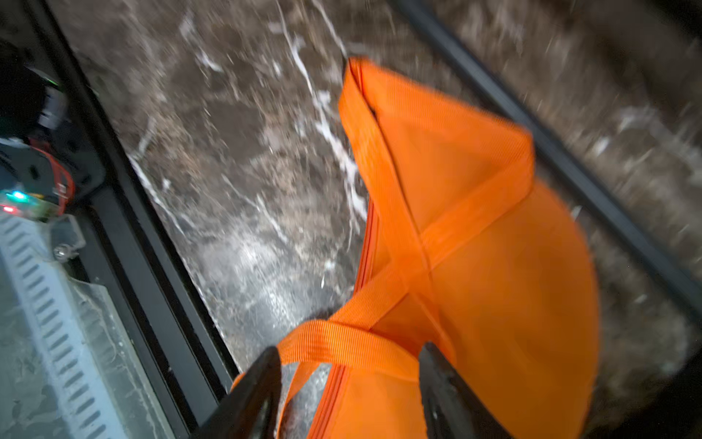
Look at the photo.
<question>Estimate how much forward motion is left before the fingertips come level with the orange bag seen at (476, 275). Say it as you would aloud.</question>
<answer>Nine centimetres</answer>
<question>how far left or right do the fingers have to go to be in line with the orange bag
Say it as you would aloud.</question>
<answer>Nine centimetres right</answer>
